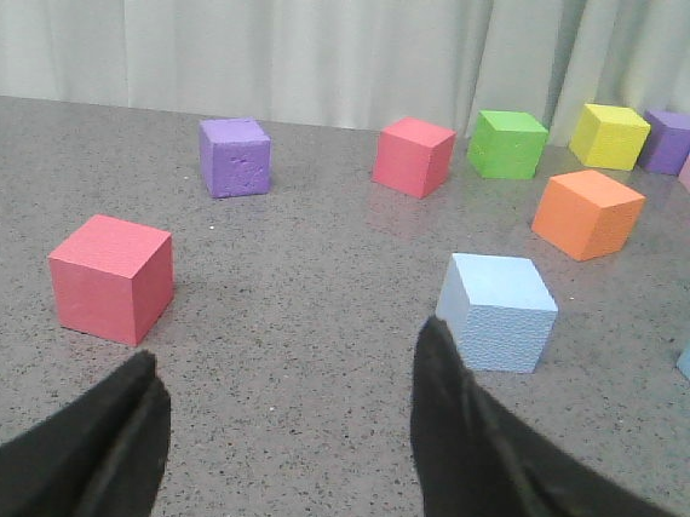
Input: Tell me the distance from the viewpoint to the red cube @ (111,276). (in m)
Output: Its depth is about 0.384 m.
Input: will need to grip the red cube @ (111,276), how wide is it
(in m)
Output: About 0.094 m.
